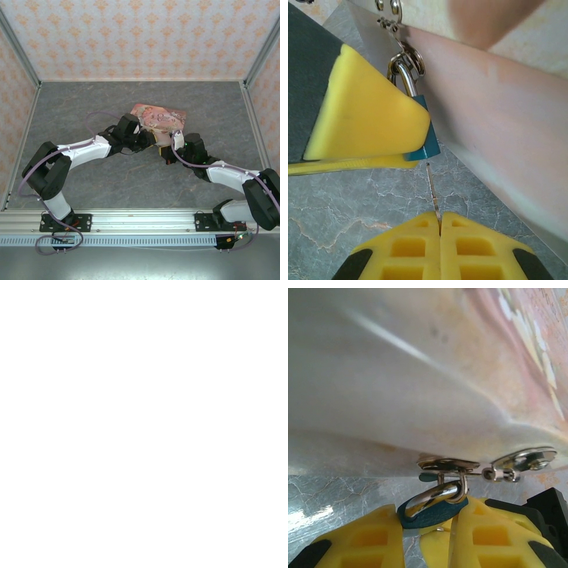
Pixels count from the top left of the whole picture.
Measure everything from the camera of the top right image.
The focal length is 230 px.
Question: What's the spatial distance between the spot at pixel (434, 219) and the spot at pixel (335, 190), in inches? Digits only.
Answer: 8.7

Question: Please give distance of the spot at pixel (332, 149) from the spot at pixel (373, 222). In inches, please. Digits only.
Answer: 7.1

Question: the camera and the spot at pixel (311, 110) less than 1 in apart? (Y/N)
Answer: N.

Question: farther from camera: the spot at pixel (373, 222) or the spot at pixel (434, 219)?
Answer: spot at pixel (373, 222)

Question: whats closer to the camera the spot at pixel (325, 98) or the spot at pixel (335, 190)
Answer: spot at pixel (325, 98)

Question: how far away is the spot at pixel (332, 149) from the camera in this shot
In inches, please. Digits only.
Answer: 2.5

Question: How far apart are the spot at pixel (325, 98) and the spot at pixel (311, 110) in real space, point to point, in inches? Digits only.
Answer: 0.2

